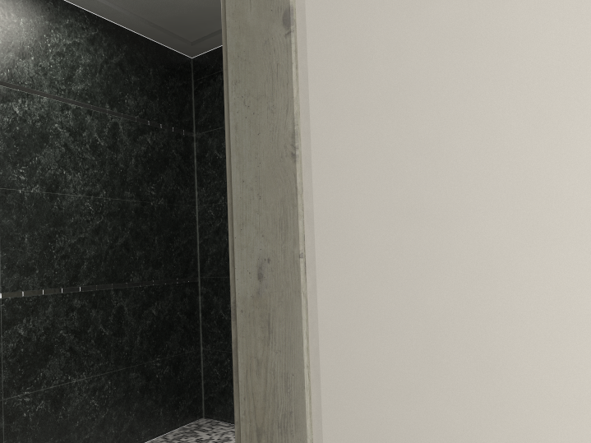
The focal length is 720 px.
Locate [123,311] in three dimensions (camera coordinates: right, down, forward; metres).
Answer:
(-1.11, 0.59, 4.81)

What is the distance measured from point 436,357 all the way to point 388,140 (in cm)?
46

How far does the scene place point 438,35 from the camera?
146 cm

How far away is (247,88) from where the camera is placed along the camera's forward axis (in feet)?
5.41

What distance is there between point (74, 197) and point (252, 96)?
3.07 m

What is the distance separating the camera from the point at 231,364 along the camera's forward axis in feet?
17.5

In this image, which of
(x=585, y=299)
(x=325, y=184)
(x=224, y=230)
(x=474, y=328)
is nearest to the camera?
(x=585, y=299)

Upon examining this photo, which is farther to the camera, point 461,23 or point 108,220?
point 108,220

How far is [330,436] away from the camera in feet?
5.01

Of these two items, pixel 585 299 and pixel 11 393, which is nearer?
pixel 585 299

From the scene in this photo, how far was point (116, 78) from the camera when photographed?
4.88 m

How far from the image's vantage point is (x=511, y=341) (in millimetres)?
1381

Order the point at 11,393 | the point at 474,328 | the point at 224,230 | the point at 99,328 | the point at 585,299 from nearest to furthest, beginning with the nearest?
the point at 585,299 < the point at 474,328 < the point at 11,393 < the point at 99,328 < the point at 224,230

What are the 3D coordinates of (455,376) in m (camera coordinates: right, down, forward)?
(0.32, 0.31, 1.42)

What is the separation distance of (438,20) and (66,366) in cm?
351

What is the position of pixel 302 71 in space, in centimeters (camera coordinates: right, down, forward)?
(2, -33, 158)

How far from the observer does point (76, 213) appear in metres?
4.46

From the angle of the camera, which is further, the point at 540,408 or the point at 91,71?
the point at 91,71

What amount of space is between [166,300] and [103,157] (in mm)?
1149

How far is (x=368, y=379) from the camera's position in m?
1.50

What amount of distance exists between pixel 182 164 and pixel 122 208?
81cm

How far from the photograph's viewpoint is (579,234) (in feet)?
4.38

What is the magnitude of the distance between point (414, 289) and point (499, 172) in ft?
0.97
